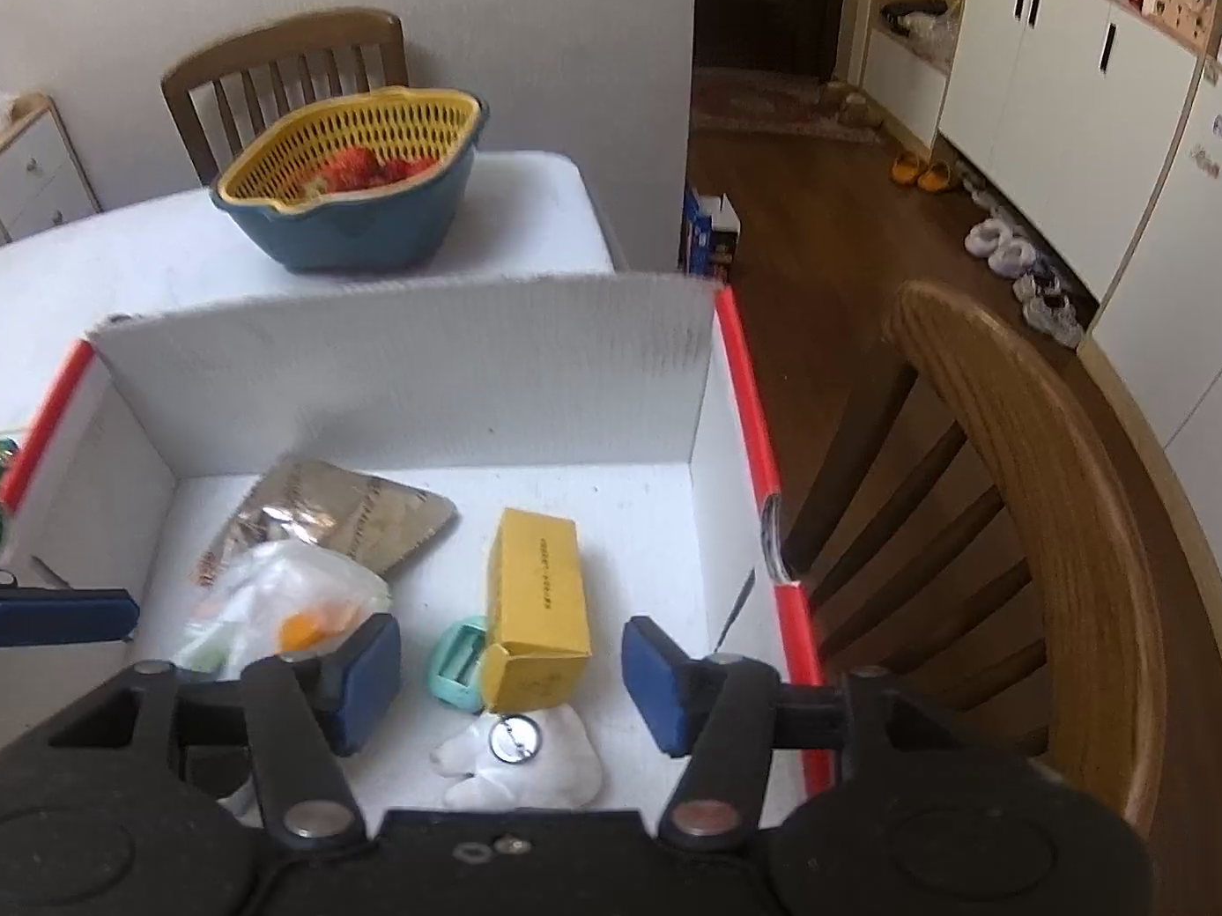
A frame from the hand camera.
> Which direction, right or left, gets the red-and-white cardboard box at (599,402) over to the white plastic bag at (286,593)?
left
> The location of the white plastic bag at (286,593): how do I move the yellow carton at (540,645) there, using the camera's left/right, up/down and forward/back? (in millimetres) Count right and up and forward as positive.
-82, +18, -10
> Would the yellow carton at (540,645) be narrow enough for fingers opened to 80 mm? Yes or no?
yes
